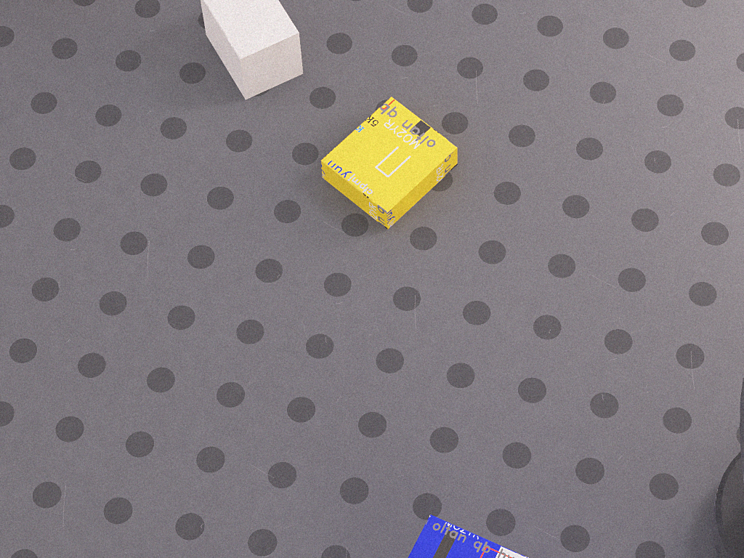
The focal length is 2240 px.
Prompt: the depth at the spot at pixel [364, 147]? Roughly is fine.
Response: roughly 6 feet

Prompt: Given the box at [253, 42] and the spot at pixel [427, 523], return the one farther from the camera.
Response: the box at [253, 42]

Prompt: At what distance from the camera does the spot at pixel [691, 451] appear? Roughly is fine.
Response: roughly 6 feet

